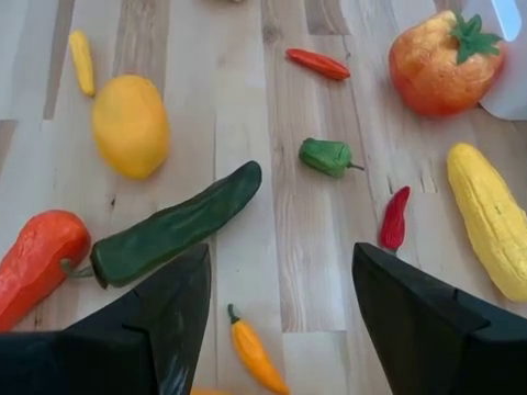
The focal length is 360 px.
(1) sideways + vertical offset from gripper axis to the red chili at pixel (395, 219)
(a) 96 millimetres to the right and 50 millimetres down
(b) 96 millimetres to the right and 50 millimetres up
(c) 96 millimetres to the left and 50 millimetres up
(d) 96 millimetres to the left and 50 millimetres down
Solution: a
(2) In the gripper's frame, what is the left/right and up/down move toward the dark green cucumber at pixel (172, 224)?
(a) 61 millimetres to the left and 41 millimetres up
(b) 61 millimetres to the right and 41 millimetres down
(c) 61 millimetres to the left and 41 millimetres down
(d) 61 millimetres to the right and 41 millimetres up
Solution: c
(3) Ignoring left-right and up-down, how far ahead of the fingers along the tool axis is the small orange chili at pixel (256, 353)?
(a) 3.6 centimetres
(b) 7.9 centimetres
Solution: b
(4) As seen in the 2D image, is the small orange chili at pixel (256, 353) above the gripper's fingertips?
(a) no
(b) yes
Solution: a
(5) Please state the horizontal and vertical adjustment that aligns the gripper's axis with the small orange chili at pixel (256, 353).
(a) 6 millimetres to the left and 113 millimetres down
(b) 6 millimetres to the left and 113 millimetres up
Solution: a
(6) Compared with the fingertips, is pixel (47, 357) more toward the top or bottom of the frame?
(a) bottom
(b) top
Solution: a
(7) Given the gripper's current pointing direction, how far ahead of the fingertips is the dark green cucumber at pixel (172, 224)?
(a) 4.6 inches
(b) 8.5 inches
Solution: a
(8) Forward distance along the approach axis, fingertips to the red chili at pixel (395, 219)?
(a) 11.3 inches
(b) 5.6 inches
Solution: b
